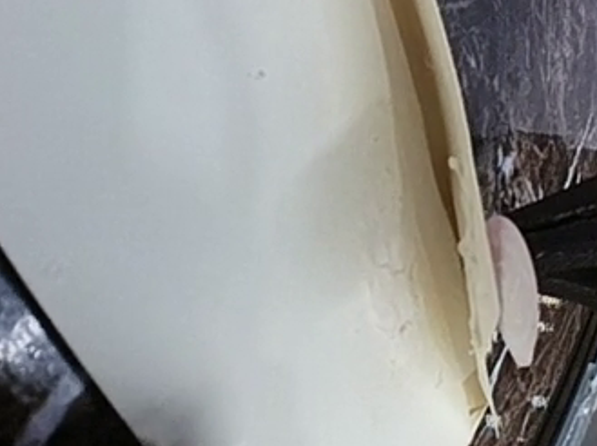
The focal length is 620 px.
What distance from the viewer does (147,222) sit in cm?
9.1

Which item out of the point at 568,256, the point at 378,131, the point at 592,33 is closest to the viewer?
the point at 568,256

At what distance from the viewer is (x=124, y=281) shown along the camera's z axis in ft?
0.292

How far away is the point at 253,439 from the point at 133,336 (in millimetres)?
40

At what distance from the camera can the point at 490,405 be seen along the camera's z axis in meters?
0.228

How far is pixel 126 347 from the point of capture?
91 millimetres

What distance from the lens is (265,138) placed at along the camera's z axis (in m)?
0.109

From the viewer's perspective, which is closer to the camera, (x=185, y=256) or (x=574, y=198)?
(x=185, y=256)

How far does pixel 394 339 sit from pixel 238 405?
0.186 feet

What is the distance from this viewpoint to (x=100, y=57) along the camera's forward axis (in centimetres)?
8.0

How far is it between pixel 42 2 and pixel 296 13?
52mm

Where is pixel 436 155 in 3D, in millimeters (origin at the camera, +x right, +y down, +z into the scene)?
(36, -17, 159)

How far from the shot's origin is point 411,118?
0.149 meters

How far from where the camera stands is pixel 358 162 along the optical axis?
0.436 feet

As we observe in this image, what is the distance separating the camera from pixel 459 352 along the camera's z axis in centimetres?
19.6

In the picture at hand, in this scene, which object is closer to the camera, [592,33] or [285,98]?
[285,98]

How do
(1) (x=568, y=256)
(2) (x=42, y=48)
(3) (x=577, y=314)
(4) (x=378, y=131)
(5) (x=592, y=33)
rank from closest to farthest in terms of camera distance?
1. (2) (x=42, y=48)
2. (1) (x=568, y=256)
3. (4) (x=378, y=131)
4. (5) (x=592, y=33)
5. (3) (x=577, y=314)

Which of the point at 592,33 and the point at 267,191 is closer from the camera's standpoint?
the point at 267,191

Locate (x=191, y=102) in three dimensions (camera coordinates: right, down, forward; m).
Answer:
(-0.017, -0.019, 0.094)

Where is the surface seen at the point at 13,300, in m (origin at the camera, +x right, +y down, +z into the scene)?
(-0.037, 0.011, 0.076)

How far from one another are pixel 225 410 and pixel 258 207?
38 millimetres

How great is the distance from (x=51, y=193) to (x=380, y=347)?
9.7 cm
